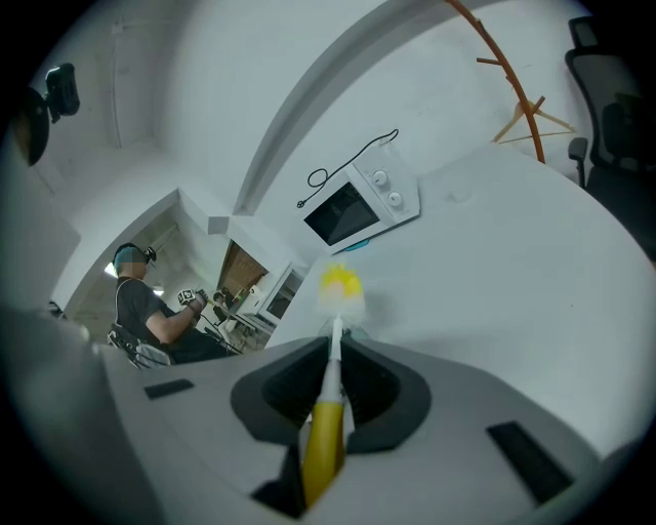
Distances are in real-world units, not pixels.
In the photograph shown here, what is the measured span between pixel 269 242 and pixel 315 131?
1.081 metres

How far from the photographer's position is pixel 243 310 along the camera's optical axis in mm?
1423

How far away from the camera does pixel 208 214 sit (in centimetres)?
118.1

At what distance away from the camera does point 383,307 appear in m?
0.317

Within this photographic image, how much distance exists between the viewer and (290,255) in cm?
158.4

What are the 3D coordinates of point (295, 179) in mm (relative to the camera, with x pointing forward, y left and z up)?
(1006, 258, 573)

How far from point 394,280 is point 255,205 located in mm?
1424

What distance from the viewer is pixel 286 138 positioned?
31.85 inches

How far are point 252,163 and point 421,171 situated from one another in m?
1.033

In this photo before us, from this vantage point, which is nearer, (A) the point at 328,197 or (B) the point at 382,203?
(B) the point at 382,203

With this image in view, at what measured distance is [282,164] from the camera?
0.950m

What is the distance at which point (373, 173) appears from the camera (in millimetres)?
382

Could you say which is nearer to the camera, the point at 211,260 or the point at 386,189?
the point at 386,189

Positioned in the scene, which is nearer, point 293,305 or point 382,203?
point 382,203

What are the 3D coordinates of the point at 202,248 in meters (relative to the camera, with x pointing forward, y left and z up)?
(2.534, 2.562, 0.247)

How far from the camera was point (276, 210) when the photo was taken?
128.3 centimetres

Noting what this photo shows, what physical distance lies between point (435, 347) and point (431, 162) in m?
0.826
